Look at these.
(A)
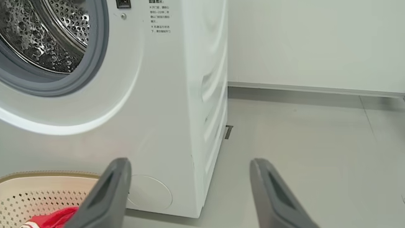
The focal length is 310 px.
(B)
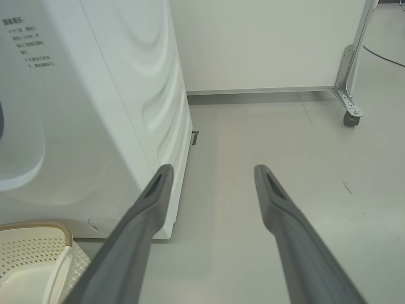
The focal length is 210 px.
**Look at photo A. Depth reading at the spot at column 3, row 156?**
66.4cm

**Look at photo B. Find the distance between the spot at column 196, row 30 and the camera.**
73.7cm

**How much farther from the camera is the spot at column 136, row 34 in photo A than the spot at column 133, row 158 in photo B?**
17.0cm

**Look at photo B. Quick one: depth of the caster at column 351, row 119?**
70.7cm

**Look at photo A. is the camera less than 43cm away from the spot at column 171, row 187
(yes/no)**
no

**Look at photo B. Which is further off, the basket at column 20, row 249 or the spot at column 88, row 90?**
the basket at column 20, row 249

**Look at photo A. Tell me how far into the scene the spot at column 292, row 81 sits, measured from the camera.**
109.9cm

